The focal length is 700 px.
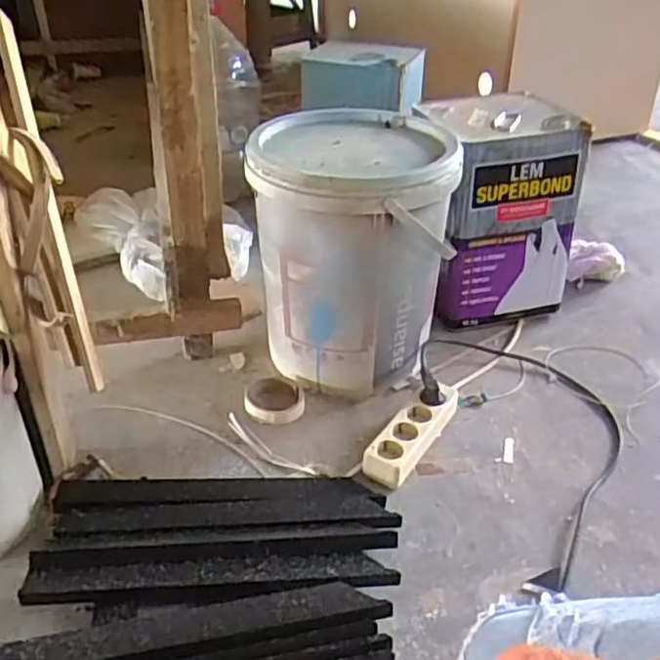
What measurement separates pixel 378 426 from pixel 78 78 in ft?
6.13

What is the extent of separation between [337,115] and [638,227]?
2.586 feet

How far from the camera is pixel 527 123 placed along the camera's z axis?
109.3 cm

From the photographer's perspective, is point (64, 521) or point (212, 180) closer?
point (64, 521)

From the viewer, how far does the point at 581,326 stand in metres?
1.20

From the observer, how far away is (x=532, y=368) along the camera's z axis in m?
1.12

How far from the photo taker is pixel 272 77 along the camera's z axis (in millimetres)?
2298

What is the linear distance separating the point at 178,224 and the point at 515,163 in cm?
50.9

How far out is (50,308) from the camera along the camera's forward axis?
0.79 meters

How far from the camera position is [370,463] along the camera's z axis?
3.015ft

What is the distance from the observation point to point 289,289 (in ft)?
3.27

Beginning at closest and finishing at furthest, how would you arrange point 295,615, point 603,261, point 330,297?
point 295,615 → point 330,297 → point 603,261

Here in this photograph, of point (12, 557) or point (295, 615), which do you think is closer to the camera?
point (295, 615)

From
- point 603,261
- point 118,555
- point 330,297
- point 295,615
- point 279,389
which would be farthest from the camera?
point 603,261

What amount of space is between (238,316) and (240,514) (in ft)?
1.21

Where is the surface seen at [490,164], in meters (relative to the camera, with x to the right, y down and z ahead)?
(0.238, -0.245, 1.034)

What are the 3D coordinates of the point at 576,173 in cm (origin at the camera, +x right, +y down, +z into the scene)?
(38.7, -24.6, 109.5)

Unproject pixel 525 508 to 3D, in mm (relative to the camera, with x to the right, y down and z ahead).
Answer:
(251, 229, 895)

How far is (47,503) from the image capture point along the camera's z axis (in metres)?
0.87

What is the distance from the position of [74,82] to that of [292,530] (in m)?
1.99

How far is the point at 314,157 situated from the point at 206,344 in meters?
0.38

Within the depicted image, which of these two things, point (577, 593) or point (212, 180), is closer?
point (577, 593)

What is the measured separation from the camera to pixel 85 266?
4.600 feet
